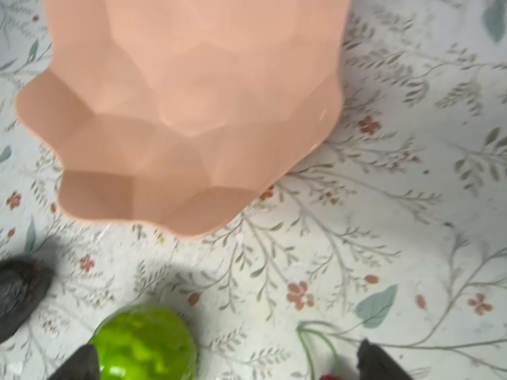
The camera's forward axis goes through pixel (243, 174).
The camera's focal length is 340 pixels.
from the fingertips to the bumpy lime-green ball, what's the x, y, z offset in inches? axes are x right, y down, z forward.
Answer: (-2.0, 1.7, 4.1)
